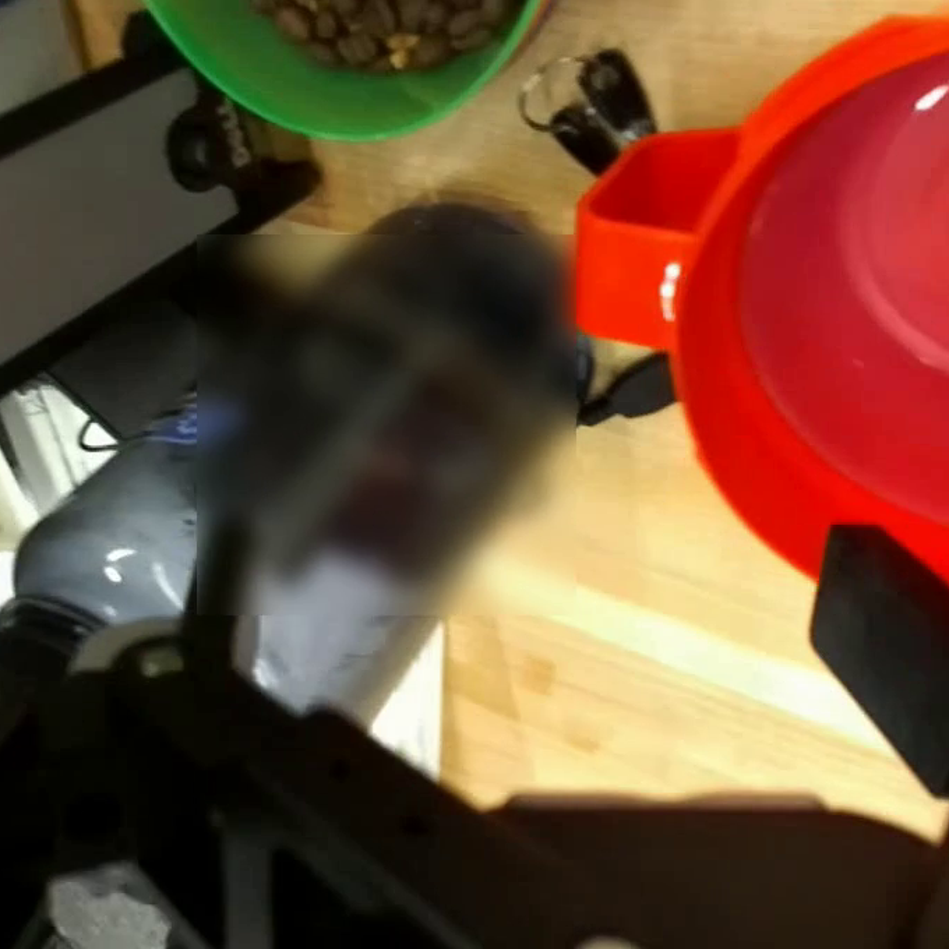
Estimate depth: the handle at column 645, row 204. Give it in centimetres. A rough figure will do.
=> 24 centimetres
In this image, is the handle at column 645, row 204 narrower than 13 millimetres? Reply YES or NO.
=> NO
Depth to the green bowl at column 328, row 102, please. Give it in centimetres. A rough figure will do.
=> 26 centimetres
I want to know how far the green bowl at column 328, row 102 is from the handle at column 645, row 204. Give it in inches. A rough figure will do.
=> 3 inches
